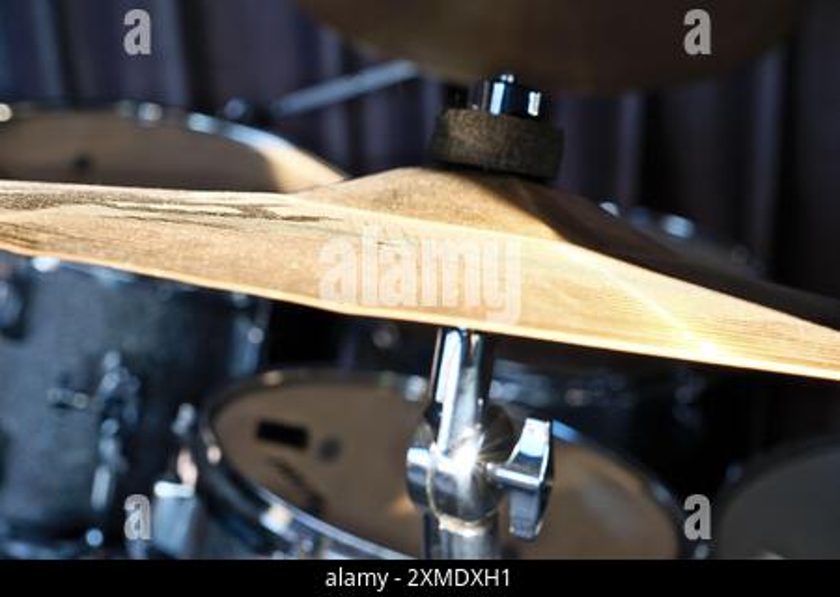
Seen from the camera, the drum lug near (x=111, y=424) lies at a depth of 116.6 cm.
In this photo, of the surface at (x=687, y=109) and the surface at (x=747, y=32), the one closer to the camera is the surface at (x=747, y=32).
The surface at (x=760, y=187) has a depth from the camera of 147.7 cm.
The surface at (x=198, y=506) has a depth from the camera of 89.4 cm.
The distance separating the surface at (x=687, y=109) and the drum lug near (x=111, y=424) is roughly 72.0 cm.
